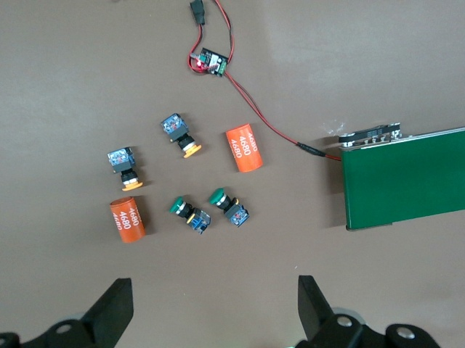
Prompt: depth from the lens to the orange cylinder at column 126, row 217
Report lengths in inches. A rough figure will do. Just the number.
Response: 21

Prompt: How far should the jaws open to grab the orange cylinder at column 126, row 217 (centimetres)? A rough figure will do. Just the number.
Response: 5

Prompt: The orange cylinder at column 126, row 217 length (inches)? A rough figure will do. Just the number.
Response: 3

